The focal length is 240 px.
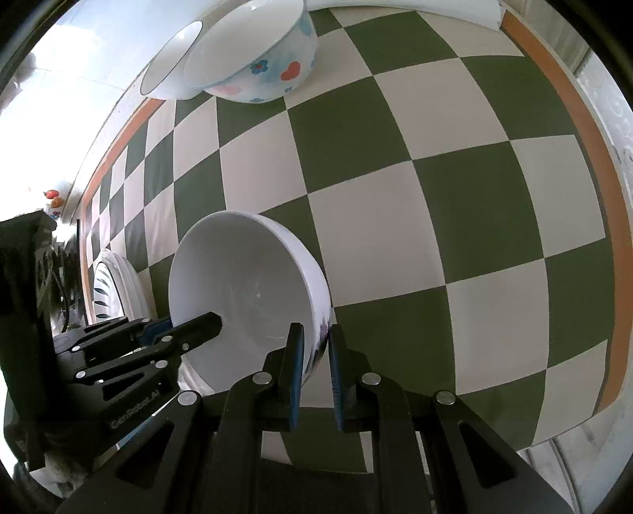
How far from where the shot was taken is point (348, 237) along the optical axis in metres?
0.164

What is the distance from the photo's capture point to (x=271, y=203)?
7.32 inches

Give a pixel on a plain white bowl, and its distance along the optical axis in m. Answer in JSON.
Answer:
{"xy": [237, 272], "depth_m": 0.181}

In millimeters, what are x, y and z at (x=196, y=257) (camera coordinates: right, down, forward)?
(-83, -7, 159)

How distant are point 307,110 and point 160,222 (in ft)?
0.688

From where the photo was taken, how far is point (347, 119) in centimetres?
15.7

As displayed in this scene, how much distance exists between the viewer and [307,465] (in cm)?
19.0

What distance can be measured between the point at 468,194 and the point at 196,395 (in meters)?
0.176

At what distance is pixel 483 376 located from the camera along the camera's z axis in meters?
0.131

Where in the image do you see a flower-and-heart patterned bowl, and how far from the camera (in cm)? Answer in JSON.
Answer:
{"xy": [269, 59], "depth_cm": 11.5}

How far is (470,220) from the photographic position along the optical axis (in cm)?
13.1

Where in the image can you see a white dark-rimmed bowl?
(166, 67)

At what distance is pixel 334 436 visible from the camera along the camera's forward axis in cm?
17.7

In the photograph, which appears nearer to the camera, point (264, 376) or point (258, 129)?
point (264, 376)

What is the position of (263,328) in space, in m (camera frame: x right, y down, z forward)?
(-0.040, 0.048, 0.184)

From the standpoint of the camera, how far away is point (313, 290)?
0.120m

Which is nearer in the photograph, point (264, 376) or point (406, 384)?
point (264, 376)

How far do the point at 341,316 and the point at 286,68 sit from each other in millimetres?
186

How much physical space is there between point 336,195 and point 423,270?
0.255 ft

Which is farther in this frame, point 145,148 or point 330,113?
point 145,148
